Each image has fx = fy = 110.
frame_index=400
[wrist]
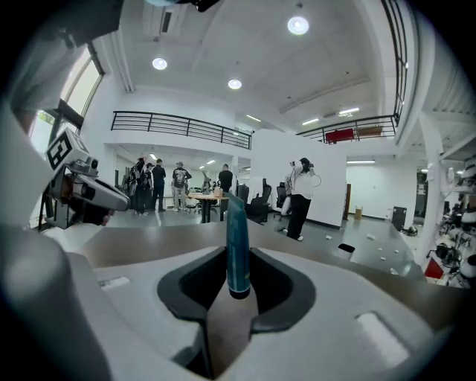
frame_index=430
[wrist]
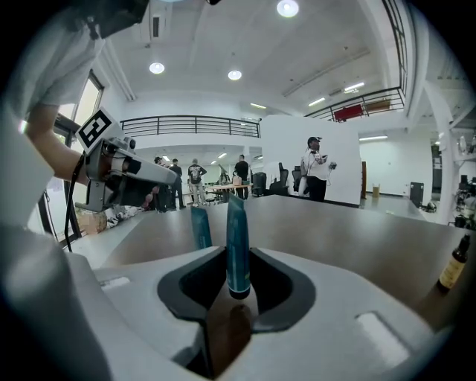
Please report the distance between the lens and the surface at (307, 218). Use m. 0.33
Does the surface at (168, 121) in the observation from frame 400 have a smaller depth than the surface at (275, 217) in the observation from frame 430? Nope.
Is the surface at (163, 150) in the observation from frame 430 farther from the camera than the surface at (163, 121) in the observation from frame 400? Yep.
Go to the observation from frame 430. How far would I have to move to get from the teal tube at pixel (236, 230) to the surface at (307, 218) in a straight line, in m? 0.33
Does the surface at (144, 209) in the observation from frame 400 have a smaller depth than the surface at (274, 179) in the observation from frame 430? Nope.
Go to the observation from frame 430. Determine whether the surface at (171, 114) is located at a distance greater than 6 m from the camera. Nope.
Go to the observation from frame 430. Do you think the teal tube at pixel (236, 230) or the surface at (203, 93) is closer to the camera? teal tube at pixel (236, 230)
